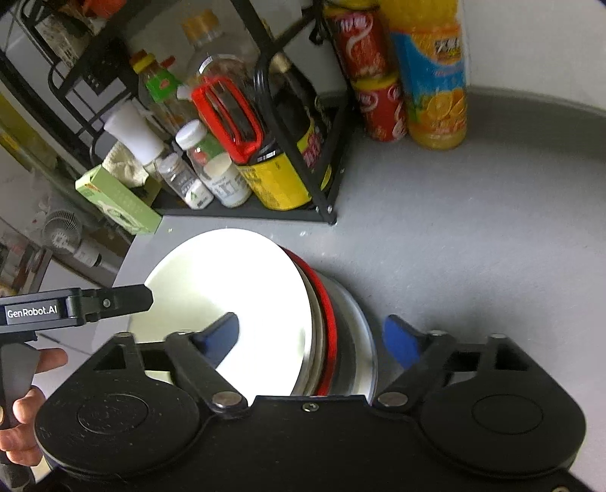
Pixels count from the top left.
**Question:** By how much does the camera's distance to the point at (177, 44) exceed its distance to the point at (422, 74) in m? Roughly is fine. Just the number.
**Answer:** 0.09

**Question:** Please compare the point at (542, 193) and the plate located at (362, 333) and say which is nearer to the camera.
**Answer:** plate located at (362, 333)

**Question:** So how far away from us is the point at (427, 84) in this picture in m? Roughly is fine. Just the number.
**Answer:** 0.24

**Question:** Which one is closer to the lens, the point at (487, 223) or the point at (232, 461), in this image?
**Answer:** point at (232, 461)

